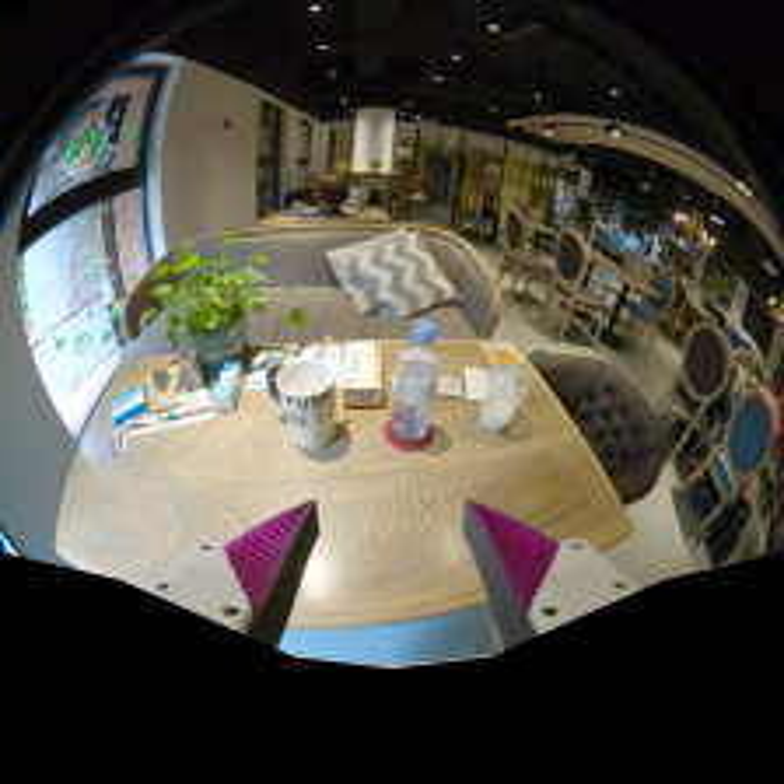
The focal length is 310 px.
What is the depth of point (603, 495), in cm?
45.4
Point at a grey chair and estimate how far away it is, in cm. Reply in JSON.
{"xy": [614, 414], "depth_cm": 82.2}
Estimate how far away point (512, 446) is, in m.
0.543
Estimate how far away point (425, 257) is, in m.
1.349
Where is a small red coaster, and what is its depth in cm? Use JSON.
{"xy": [397, 442], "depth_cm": 53.1}
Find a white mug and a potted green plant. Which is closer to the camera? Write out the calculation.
White mug: pixel (309, 400), depth ~ 42.3 cm
Potted green plant: pixel (211, 302), depth ~ 50.8 cm
Depths: 42.3 < 50.8
Answer: white mug
